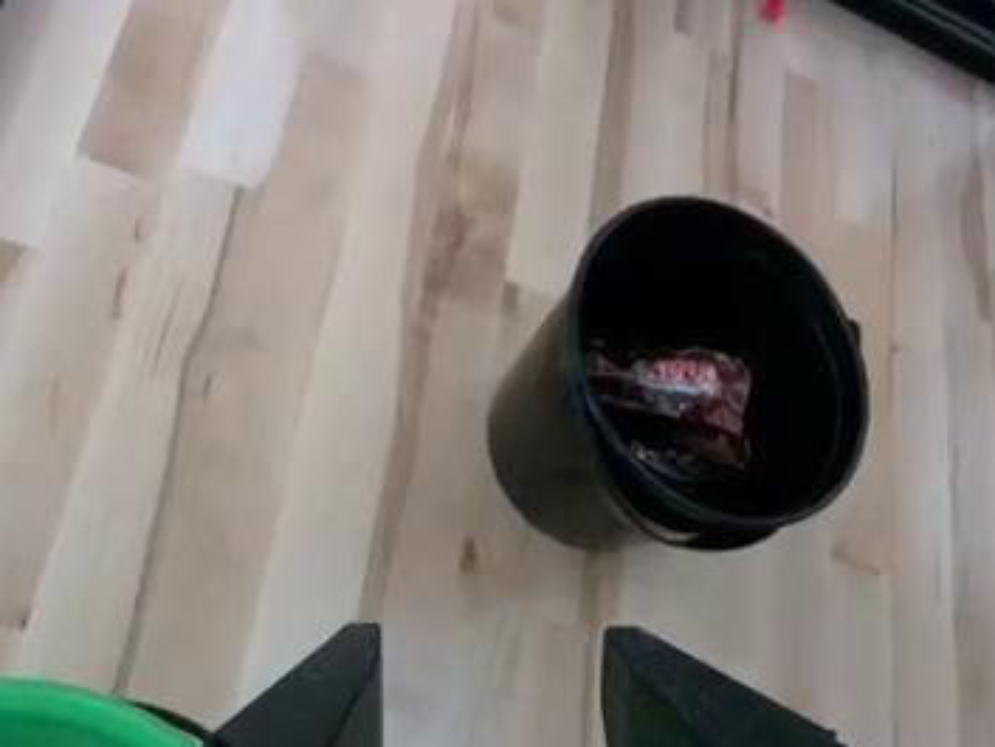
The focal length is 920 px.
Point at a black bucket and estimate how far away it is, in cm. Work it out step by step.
Position in the image: (697, 280)
Opposite edges: (552, 313), (835, 493)
Size in pixels = √((835 − 552)² + (493 − 313)²) = 335 px
Actual size ≈ 14.1 cm
Depth = focal length × actual size / size in pixels = 920 × 14.1 / 335 = 38.7 cm
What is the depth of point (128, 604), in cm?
37.5
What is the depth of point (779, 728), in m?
0.077
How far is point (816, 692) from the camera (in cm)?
48.2
